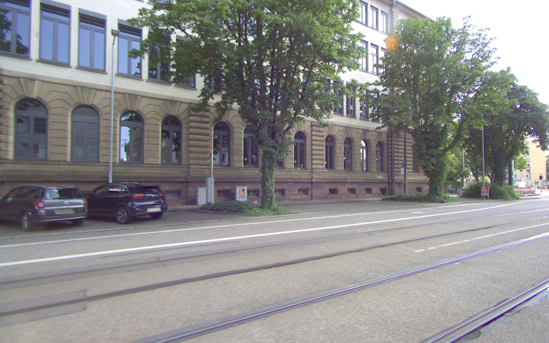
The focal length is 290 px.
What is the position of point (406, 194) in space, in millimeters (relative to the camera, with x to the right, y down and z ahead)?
(11079, 1883, 24496)

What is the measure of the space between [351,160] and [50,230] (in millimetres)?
22708

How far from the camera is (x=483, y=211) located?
1483cm

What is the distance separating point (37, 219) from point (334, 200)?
706 inches

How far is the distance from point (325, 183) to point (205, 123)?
11.2 meters

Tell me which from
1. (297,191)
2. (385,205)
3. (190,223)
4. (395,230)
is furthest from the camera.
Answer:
(297,191)

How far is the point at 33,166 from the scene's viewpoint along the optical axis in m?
14.5

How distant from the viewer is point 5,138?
45.6ft

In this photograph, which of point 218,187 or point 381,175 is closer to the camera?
point 218,187

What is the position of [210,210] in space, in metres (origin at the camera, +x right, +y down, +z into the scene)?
(-3.34, 1.93, 15.16)

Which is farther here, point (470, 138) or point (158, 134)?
point (470, 138)

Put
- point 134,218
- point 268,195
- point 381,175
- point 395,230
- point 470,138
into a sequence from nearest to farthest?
1. point 395,230
2. point 134,218
3. point 268,195
4. point 381,175
5. point 470,138

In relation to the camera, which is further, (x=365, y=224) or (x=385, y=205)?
(x=385, y=205)

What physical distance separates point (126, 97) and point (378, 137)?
881 inches

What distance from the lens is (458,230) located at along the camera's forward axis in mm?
8794

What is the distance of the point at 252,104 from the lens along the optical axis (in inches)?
595

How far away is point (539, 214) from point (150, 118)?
811 inches

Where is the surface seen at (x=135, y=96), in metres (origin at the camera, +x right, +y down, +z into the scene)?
(-7.98, -4.15, 16.93)

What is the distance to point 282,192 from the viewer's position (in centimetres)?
2232

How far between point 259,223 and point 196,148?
9.43 meters

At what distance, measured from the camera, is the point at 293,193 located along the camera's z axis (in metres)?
22.7

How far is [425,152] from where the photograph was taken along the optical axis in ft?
77.5

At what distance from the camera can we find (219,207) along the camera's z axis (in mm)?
15233
